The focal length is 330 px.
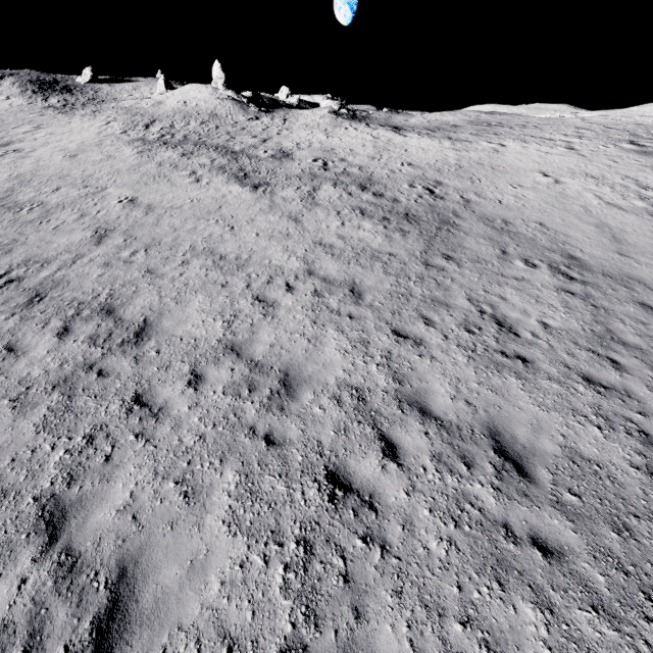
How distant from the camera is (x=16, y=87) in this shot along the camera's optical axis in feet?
157

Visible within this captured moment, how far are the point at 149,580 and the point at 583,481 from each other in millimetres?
6253

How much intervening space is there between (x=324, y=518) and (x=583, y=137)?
3503cm

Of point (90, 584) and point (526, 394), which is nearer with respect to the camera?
point (90, 584)

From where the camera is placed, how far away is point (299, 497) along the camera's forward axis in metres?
4.79

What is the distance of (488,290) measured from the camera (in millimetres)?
9906

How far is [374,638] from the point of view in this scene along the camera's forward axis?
3.54 metres

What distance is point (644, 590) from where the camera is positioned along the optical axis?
3.90 m

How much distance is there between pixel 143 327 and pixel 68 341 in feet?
5.29

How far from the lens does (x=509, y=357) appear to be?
7.45 meters

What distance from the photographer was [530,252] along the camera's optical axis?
1199 centimetres

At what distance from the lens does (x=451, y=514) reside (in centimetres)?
461

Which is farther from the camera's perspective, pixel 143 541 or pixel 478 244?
pixel 478 244

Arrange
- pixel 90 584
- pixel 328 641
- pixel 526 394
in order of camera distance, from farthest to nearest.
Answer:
pixel 526 394, pixel 90 584, pixel 328 641

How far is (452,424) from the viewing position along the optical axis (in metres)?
5.91

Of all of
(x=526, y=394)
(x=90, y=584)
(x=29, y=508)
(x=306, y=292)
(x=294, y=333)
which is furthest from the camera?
(x=306, y=292)

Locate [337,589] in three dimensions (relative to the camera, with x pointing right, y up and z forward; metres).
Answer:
(0.13, -3.13, 3.89)

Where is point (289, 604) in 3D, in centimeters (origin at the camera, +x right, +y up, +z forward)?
(-43, -321, 376)

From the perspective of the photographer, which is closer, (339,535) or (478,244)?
(339,535)

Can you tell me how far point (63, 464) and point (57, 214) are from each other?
47.7ft

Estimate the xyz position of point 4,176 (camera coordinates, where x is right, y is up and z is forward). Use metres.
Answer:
(-19.47, 9.10, 19.75)

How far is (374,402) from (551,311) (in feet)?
20.4

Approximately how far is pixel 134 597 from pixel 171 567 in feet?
1.44
